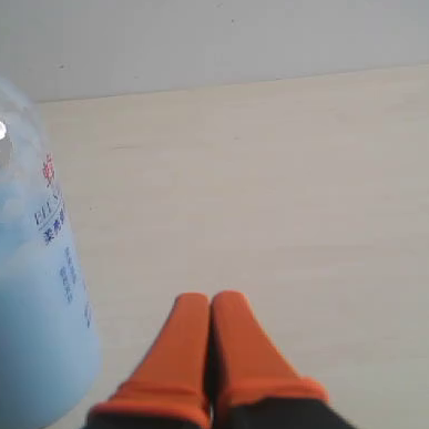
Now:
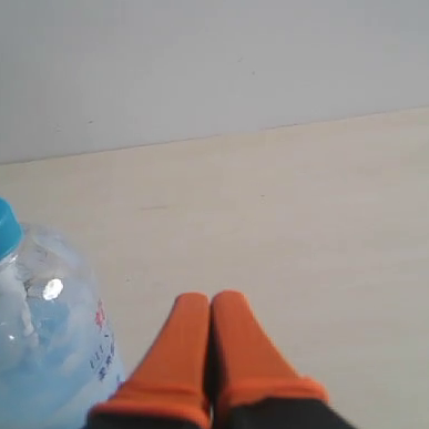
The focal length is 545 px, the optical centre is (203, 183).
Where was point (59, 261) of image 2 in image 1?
[3, 97]
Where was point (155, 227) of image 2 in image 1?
[124, 164]
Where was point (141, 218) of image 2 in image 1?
[110, 157]
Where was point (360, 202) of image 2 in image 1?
[337, 144]
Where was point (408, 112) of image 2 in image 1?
[387, 71]
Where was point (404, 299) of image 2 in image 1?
[378, 226]
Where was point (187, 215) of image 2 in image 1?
[158, 154]
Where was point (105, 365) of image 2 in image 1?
[53, 228]
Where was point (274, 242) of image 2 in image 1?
[247, 177]
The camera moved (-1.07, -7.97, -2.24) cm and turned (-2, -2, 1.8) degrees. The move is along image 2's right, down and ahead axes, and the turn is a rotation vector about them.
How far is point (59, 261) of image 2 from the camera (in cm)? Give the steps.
In image 1: (3, 97)
Lens distortion: small
Corrected for the turn = (3, 97) rotated by (2, 2, -1.8) degrees = (20, 85)
Disparity in y = 85 - 261 = -176 px
Pixels from centre = 85 - 183 = -98 px
Depth = (focal length × move down - pixels from centre × move ahead) / disparity = (545 × (-7.97) - (-98) × (-2.24)) / (-176) = (-4343.65 - 219.52) / (-176) = -4563.17 / (-176) = 25.9 cm
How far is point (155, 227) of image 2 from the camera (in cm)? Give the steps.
In image 1: (124, 164)
Lens distortion: small
Corrected for the turn = (124, 164) rotated by (2, 2, -1.8) degrees = (142, 147)
Disparity in y = 147 - 227 = -80 px
Pixels from centre = 147 - 183 = -36 px
Depth = (focal length × move down - pixels from centre × move ahead) / disparity = (545 × (-7.97) - (-36) × (-2.24)) / (-80) = (-4343.65 - 80.64) / (-80) = -4424.29 / (-80) = 55.3 cm
